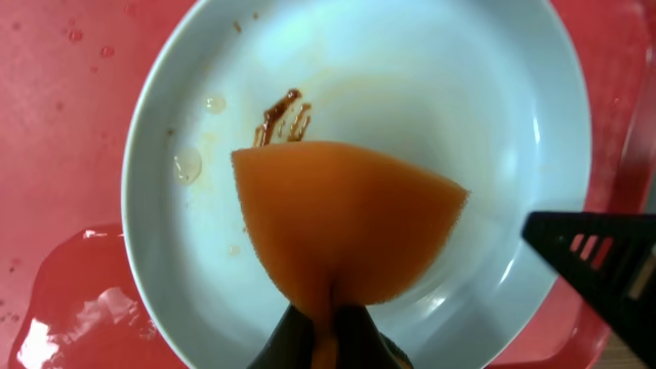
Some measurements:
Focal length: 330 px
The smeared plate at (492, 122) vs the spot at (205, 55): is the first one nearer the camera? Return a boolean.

False

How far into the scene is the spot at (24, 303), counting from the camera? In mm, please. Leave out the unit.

131

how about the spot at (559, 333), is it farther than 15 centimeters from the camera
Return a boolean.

True

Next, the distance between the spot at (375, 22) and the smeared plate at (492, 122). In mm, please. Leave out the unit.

72

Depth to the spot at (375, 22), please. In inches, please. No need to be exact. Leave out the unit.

6

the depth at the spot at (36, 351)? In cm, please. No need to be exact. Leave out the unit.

14

